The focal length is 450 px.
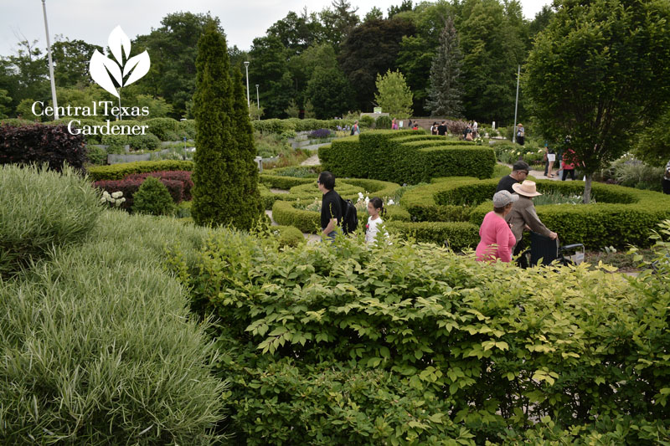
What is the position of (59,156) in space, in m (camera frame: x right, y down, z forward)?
(-6.46, -1.55, 10.62)

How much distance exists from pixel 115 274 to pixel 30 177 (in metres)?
0.91

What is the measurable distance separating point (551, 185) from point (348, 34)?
188ft

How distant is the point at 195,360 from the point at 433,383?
1.35m

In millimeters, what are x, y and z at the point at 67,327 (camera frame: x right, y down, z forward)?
(-1216, 476, 2061)

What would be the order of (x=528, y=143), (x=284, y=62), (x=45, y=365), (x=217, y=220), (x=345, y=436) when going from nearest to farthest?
(x=45, y=365) < (x=345, y=436) < (x=217, y=220) < (x=528, y=143) < (x=284, y=62)

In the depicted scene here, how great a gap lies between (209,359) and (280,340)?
44 cm

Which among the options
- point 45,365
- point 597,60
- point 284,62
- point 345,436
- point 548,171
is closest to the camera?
point 45,365

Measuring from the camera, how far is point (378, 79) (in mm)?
49062

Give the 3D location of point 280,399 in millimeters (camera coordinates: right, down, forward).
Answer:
(-329, 1059, 2719)

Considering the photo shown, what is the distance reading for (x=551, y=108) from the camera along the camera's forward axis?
996cm

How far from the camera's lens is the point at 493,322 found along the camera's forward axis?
262cm

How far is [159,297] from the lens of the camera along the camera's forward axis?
2.46m

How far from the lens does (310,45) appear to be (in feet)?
247

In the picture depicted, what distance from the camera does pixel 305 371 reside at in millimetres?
2764

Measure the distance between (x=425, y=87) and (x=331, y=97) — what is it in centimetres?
1199

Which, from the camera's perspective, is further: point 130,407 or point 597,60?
point 597,60

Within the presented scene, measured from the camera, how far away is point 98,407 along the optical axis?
5.98 feet

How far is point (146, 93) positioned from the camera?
52.2 meters

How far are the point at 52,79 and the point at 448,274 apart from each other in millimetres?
26552

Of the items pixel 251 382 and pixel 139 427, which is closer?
pixel 139 427

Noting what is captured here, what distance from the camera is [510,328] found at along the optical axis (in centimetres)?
269

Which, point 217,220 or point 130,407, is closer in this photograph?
point 130,407
